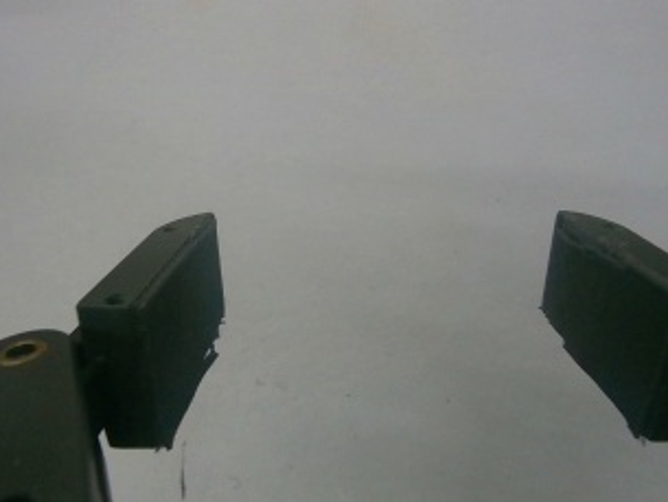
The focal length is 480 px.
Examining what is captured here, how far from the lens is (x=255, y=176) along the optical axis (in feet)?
0.667

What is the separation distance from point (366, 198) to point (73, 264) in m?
0.121

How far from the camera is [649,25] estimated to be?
0.698 feet

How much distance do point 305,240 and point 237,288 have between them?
0.101 ft

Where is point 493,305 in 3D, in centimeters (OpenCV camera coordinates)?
(5.2, 1.8, 15.5)

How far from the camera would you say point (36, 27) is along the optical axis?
0.294 meters

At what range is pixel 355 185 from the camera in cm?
19.2

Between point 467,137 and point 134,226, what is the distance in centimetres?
14.3

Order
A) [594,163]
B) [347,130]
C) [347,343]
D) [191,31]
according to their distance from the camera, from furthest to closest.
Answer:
[191,31]
[347,130]
[594,163]
[347,343]

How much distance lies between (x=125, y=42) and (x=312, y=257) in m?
0.184

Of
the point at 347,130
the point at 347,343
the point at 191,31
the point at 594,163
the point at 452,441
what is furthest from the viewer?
the point at 191,31

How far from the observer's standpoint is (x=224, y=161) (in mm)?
211

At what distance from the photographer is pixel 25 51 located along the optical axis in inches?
11.09

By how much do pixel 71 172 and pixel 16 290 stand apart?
61 mm

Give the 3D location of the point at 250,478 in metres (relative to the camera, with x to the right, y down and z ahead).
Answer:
(-0.024, 0.067, 0.140)

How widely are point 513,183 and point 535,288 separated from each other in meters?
0.045

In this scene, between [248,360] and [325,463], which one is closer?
[325,463]

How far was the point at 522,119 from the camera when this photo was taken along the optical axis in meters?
0.195

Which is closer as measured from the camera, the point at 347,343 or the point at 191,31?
the point at 347,343

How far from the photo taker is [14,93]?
0.855 ft

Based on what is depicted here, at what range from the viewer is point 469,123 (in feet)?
0.653

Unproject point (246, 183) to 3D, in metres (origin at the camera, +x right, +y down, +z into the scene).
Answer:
(-0.037, -0.029, 0.202)

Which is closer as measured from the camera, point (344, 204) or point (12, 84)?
point (344, 204)
